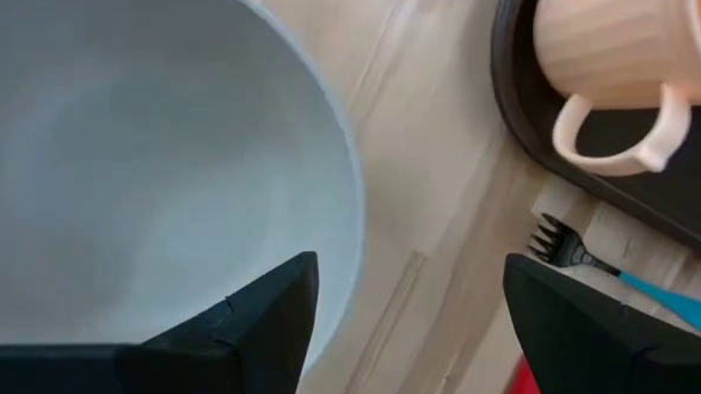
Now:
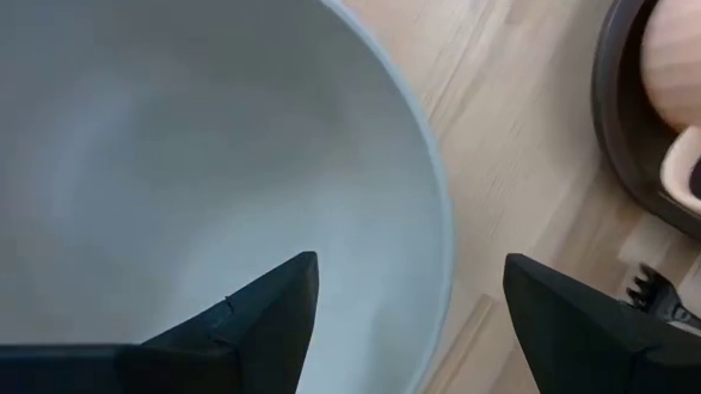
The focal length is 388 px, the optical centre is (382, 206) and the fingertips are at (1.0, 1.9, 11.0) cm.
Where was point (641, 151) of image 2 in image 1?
[540, 116]
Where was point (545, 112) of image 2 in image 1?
[456, 88]
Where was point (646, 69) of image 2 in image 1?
[538, 46]
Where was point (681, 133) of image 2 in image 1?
[567, 100]
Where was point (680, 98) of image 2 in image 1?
[564, 70]
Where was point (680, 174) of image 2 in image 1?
[568, 137]
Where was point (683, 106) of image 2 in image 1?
[567, 77]
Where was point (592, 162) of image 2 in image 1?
[499, 131]
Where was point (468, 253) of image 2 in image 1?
[399, 214]
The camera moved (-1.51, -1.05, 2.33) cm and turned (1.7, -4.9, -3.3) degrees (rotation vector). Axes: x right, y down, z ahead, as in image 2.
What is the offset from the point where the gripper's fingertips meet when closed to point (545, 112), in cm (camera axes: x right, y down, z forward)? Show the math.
In image 1: (456, 88)
Lens distortion: small
Without the rotation = (456, 88) rotated by (-1.7, 4.9, 3.3) degrees = (497, 104)
Disparity in x = 497 - 545 = -48 px
Pixels from centre = 497 - 382 = 115 px
Depth = (focal length * move right - pixels from centre * move ahead) / disparity = (388 * (-1.51) - 115 * 2.33) / (-48) = (-585.88 - 267.95) / (-48) = -853.83 / (-48) = 17.8 cm
Right of the camera = (x - centre x) * depth / focal length = (545 - 382) * 17.8 / 388 = 7.5 cm
Down from the camera = (y - centre y) * depth / focal length = (112 - 206) * 17.8 / 388 = -4.3 cm
Offset = (right, down, depth) - fingertips = (7.5, -4.3, 17.8) - (1.0, 1.9, 11.0) = (6.5, -6.2, 6.8) cm
Between the fingers? no
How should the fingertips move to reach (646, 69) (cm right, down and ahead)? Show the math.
In image 1: (538, 46)
Lens distortion: small
Without the rotation = (538, 46) rotated by (-1.7, 4.9, 3.3) degrees = (585, 64)
Disparity in x = 585 - 646 = -61 px
Pixels from centre = 585 - 382 = 203 px
Depth = (focal length * move right - pixels from centre * move ahead) / disparity = (388 * (-1.51) - 203 * 2.33) / (-61) = (-585.88 - 472.99) / (-61) = -1058.87 / (-61) = 17.4 cm
Right of the camera ≈ 12.0 cm
Down from the camera ≈ -6.2 cm
Offset = (right, down, depth) - fingertips = (12.0, -6.2, 17.4) - (1.0, 1.9, 11.0) = (11.0, -8.1, 6.4) cm
Between the fingers? no
